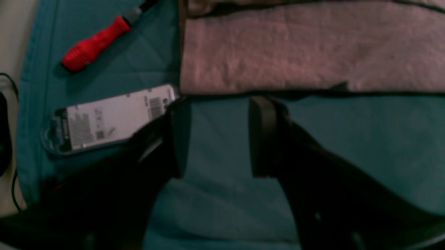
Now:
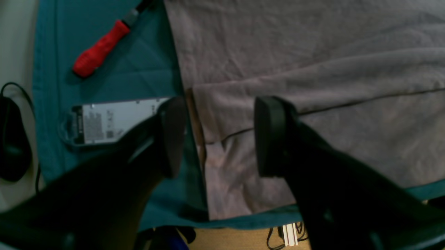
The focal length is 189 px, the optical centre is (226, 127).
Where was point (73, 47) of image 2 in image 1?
[70, 41]
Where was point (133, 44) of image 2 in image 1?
[133, 43]
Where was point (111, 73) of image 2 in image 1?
[107, 71]
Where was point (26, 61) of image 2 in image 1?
[19, 52]
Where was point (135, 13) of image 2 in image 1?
[138, 11]
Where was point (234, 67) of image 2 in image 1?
[238, 74]
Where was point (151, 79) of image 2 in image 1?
[148, 80]
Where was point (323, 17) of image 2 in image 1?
[337, 30]
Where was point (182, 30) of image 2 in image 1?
[186, 32]
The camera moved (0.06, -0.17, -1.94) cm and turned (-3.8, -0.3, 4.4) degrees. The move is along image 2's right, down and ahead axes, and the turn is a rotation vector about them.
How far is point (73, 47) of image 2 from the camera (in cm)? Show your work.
Match in image 1: (70, 41)
Lens distortion: small
Without the rotation = (70, 41) rotated by (3.8, 0.3, -4.4) degrees = (60, 39)
Parallax in x = 60 - 73 = -13 px
Pixels from centre = 60 - 226 = -166 px
Depth = (focal length × move right - pixels from centre × move ahead) / parallax = (189 × 0.06 - (-166) × (-1.94)) / (-13) = (11.34 - 322.04) / (-13) = -310.7 / (-13) = 23.9 cm
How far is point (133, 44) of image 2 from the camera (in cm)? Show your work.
Match in image 1: (133, 43)
Lens distortion: small
Without the rotation = (133, 43) rotated by (3.8, 0.3, -4.4) degrees = (125, 35)
Parallax in y = 35 - 44 = -9 px, too small to triangulate
Estimated depth ≈ 22.6 cm
